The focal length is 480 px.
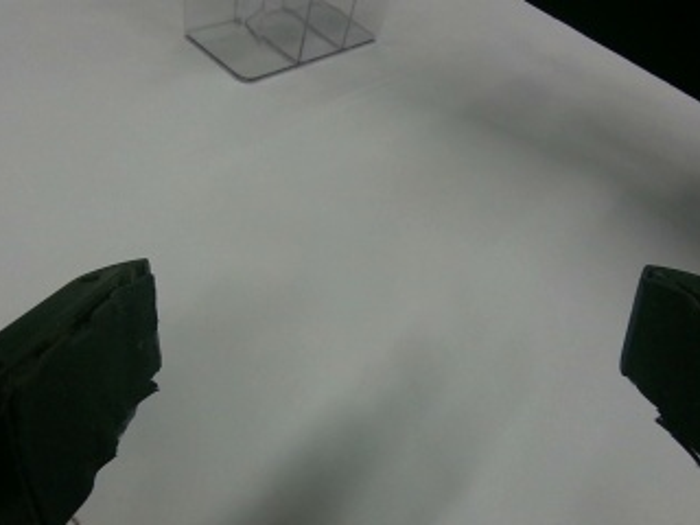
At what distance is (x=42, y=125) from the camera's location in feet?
0.701

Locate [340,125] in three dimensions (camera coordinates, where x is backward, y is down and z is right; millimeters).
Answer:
(-271, -78, -6)

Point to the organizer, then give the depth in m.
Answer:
[278, 33], 0.285 m

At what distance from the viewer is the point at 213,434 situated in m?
0.152

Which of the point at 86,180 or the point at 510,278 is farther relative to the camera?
the point at 510,278

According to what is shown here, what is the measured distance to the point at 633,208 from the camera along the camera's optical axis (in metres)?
0.297

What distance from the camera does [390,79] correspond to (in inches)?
12.45

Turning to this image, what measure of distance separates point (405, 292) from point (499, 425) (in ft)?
0.215

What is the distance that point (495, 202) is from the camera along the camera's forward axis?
0.870 ft

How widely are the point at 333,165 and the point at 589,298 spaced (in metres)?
0.146

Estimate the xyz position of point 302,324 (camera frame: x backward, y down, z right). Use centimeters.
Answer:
(-18.6, 2.4, -1.8)

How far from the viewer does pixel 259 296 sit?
0.619 ft

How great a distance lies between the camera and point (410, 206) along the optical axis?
244 millimetres

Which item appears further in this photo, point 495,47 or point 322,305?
point 495,47

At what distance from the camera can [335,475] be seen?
0.154 m

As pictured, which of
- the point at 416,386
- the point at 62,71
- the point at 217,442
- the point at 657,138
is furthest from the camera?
the point at 657,138

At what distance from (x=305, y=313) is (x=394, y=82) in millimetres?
196

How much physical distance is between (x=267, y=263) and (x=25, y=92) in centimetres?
14.8
